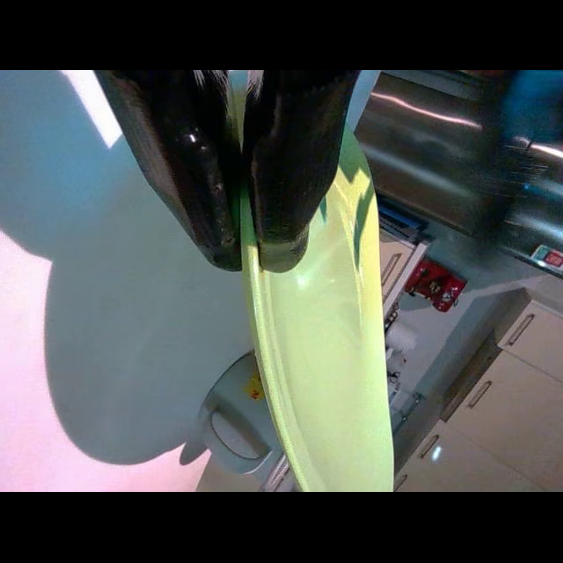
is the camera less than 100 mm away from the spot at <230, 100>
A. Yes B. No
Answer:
A
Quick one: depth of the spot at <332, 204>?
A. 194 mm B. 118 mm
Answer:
A
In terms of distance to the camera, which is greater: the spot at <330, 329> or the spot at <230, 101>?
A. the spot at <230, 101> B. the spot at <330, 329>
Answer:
B
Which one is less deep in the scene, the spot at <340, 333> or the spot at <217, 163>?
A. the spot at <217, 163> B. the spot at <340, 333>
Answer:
A
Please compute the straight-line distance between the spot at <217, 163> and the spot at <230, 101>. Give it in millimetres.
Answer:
20 mm
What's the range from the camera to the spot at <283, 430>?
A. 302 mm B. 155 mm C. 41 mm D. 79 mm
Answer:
D
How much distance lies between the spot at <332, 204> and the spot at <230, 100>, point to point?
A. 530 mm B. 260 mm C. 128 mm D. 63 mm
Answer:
C
